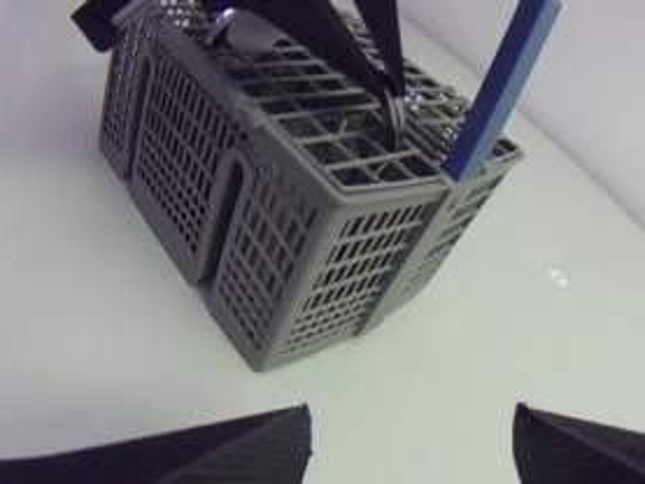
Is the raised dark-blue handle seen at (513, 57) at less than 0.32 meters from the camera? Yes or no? Yes
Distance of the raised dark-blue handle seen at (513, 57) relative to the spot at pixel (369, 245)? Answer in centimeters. 9.7 centimeters
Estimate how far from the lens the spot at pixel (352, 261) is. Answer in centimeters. 22.3 centimeters
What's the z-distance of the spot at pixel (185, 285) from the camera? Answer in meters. 0.287 meters
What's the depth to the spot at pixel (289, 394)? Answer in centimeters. 25.9 centimeters
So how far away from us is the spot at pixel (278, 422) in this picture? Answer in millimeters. 98 millimeters
